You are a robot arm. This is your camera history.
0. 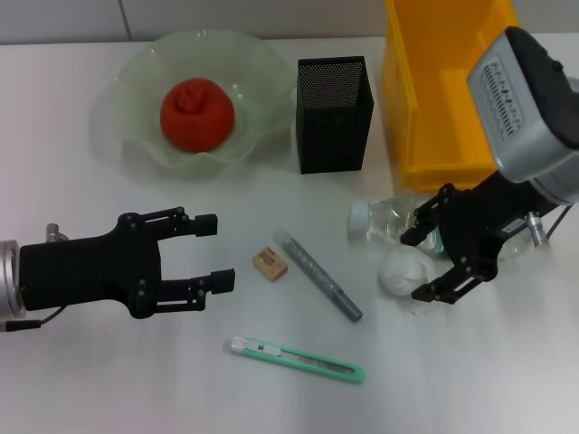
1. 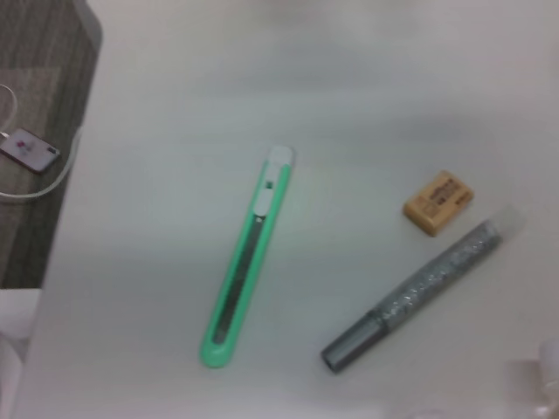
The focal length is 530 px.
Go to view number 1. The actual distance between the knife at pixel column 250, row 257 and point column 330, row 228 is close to 48 mm.
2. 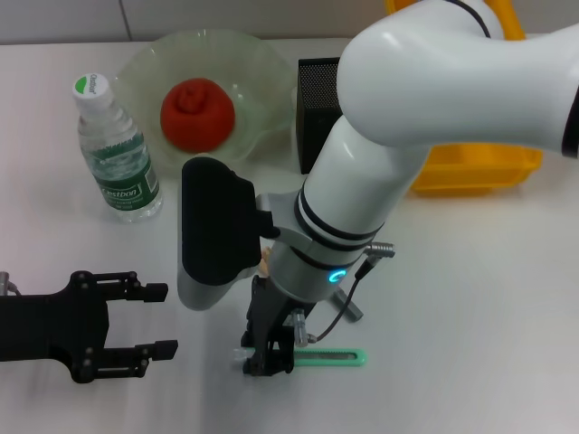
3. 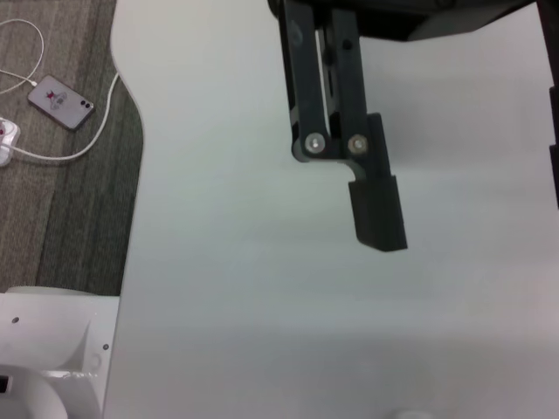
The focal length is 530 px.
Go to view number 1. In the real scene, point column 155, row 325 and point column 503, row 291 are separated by 176 mm, point to point.
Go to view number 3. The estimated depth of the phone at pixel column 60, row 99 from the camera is 1149 mm.
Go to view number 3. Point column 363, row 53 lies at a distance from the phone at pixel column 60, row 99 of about 1057 mm.
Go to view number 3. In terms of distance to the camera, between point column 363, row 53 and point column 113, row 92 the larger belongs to point column 113, row 92.
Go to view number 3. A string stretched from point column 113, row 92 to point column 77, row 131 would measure 115 mm.
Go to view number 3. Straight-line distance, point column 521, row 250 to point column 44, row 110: 1143 mm.
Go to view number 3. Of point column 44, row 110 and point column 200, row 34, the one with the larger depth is point column 44, row 110.
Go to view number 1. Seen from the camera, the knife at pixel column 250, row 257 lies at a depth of 279 mm.
